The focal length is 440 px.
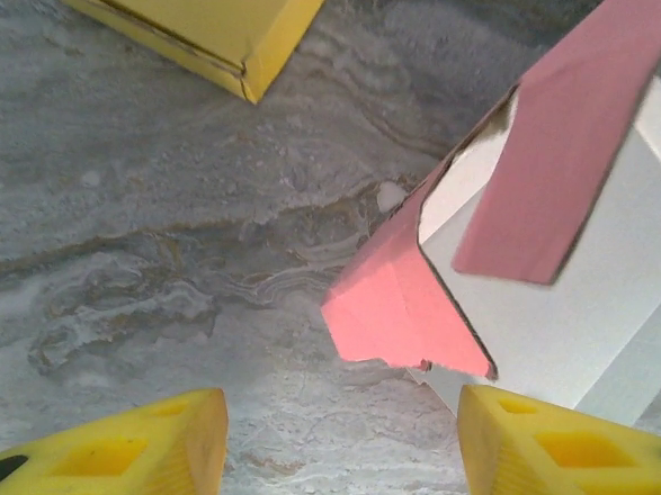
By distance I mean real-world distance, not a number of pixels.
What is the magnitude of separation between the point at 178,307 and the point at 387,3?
23.4 cm

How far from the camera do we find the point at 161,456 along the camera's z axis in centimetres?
6.4

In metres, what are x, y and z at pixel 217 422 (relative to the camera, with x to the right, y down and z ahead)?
(-0.023, 0.035, 0.089)

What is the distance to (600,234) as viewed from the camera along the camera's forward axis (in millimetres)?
268

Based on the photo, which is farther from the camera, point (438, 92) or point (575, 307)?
point (438, 92)

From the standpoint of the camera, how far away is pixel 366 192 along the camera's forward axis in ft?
0.885

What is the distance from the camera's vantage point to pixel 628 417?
25.9 centimetres

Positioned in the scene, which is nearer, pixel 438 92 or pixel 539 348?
pixel 539 348

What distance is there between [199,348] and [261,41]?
0.175 metres

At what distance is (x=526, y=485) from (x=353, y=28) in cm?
28.3

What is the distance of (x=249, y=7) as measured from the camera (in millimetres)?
244

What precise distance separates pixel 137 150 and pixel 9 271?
100 millimetres

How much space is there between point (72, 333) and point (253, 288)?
105 millimetres

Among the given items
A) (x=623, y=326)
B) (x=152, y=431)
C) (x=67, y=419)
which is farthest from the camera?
(x=623, y=326)

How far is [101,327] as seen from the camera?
0.250m

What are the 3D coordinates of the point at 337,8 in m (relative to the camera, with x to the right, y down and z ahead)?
(0.004, -0.156, 0.285)

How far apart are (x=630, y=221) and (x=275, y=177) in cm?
22.3

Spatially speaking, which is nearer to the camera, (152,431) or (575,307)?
(152,431)

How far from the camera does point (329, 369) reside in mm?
254

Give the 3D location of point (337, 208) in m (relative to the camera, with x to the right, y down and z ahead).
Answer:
(0.004, -0.023, 0.267)

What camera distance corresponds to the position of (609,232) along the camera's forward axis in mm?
269

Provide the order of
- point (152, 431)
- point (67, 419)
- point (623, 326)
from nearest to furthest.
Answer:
point (152, 431)
point (67, 419)
point (623, 326)

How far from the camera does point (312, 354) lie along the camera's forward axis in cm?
25.5
